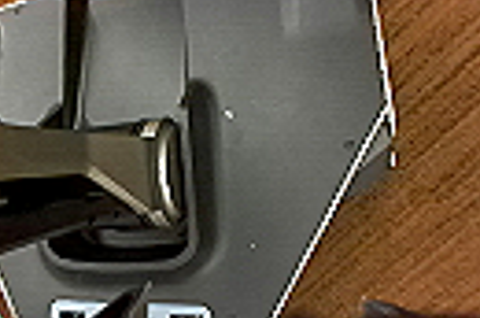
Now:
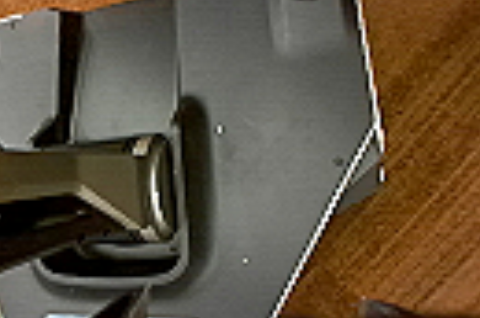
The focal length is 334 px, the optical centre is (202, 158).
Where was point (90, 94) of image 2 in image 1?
[95, 82]
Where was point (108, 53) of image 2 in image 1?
[115, 41]
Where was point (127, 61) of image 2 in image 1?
[134, 51]
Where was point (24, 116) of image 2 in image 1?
[28, 101]
